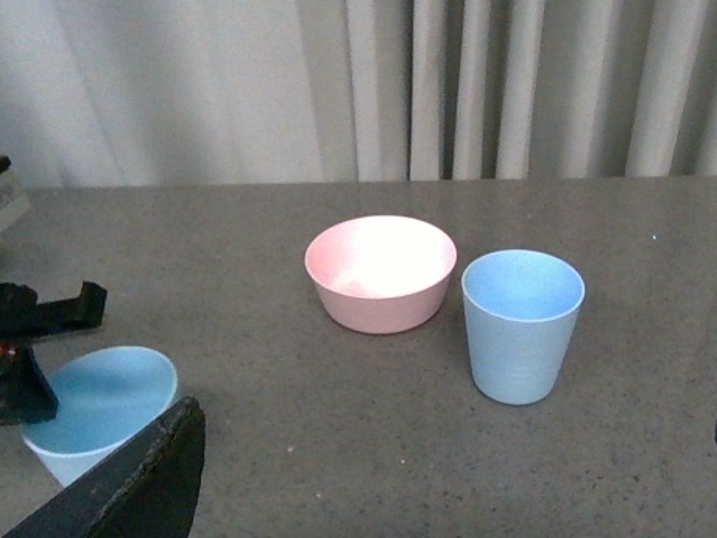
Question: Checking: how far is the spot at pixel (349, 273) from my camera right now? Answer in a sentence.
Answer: The camera sees the spot at pixel (349, 273) at a depth of 54.8 centimetres.

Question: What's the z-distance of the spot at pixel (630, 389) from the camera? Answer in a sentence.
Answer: The distance between the lens and the spot at pixel (630, 389) is 42.1 centimetres.

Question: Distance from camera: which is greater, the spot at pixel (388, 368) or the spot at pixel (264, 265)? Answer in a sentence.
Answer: From the camera's viewpoint, the farther of the spot at pixel (388, 368) and the spot at pixel (264, 265) is the spot at pixel (264, 265).

